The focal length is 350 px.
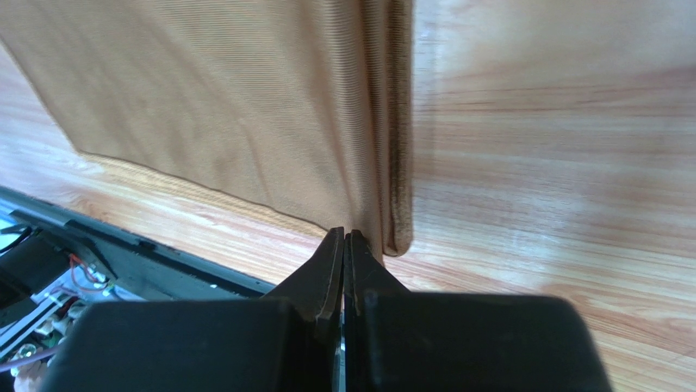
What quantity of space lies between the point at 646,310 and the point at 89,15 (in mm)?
259

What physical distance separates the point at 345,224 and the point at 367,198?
3.1 cm

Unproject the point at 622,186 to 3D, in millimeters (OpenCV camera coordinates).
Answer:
(81, -2, 101)

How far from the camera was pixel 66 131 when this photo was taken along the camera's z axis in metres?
0.252

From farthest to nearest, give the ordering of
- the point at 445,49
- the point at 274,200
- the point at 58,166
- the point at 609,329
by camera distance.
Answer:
the point at 58,166 > the point at 274,200 > the point at 609,329 > the point at 445,49

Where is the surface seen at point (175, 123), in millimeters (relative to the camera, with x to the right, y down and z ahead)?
(-87, -37, 182)

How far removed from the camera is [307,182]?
6.43 inches

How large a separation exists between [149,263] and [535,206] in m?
0.373

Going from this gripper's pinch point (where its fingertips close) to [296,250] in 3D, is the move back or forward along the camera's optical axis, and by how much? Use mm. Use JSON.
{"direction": "forward", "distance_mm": 62}

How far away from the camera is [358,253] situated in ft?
0.360

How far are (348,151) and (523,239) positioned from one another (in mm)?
72

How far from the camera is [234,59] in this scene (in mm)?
136

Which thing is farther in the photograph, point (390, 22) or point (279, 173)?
point (279, 173)

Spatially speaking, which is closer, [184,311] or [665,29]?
[184,311]

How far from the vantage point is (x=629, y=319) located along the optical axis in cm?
13.0

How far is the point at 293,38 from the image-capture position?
0.117m

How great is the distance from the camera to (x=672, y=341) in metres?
0.128

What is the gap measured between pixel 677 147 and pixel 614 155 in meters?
0.013

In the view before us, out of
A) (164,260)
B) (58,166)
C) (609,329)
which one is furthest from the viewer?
(164,260)

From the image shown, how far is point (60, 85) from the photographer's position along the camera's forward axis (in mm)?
214

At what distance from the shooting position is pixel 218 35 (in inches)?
5.20

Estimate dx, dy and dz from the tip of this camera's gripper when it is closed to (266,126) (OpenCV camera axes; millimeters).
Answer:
(-33, -47, 3)

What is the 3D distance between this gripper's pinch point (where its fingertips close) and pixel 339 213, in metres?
0.019

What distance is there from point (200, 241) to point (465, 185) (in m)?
0.216

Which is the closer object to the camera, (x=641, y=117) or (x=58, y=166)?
(x=641, y=117)

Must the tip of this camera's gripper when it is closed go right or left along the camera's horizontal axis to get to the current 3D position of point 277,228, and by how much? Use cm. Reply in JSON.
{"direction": "left", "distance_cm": 3.8}

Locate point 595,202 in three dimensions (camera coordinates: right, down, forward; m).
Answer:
(0.078, 0.002, 0.107)
